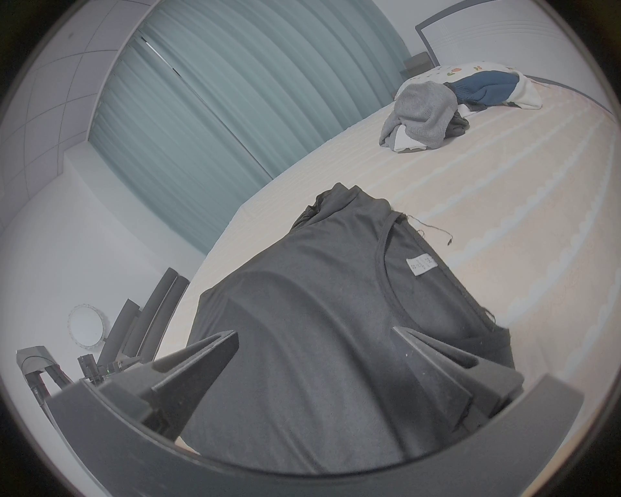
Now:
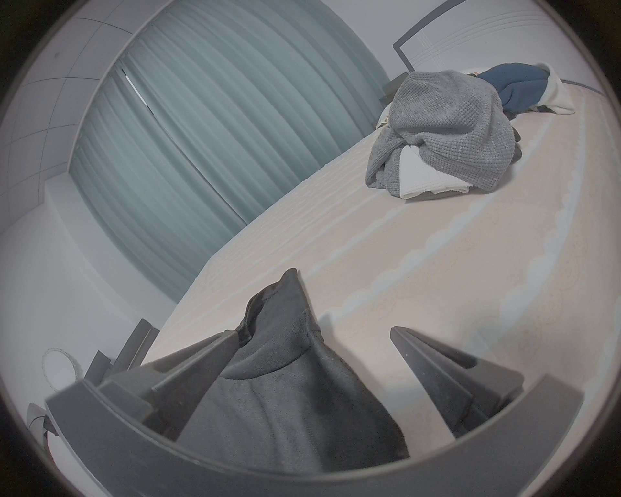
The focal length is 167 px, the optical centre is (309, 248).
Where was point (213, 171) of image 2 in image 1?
[242, 128]
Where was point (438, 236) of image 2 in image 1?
[406, 164]
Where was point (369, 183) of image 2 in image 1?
[381, 144]
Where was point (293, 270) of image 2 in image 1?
[339, 183]
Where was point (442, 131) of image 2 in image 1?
[415, 120]
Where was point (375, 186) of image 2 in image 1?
[384, 145]
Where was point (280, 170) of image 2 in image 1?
[305, 129]
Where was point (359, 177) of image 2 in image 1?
[375, 140]
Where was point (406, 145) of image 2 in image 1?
[401, 124]
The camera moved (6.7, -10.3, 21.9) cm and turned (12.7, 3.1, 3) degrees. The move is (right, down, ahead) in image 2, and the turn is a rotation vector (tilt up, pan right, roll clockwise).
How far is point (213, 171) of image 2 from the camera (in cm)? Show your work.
Same point in image 1: (242, 128)
Lens distortion: too large to triangulate
Depth by eye ≈ 116.4 cm
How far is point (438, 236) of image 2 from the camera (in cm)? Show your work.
Same point in image 1: (406, 164)
Lens distortion: too large to triangulate
Depth by eye ≈ 12.0 cm
